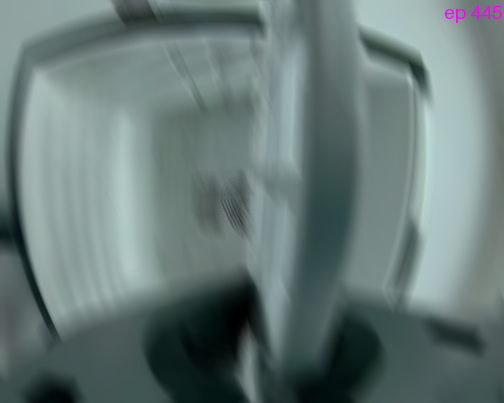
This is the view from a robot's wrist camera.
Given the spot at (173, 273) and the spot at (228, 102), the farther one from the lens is the spot at (173, 273).
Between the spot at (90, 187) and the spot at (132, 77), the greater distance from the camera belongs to the spot at (90, 187).
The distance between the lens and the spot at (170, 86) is 200 mm.
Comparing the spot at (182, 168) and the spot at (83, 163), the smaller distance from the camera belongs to the spot at (83, 163).
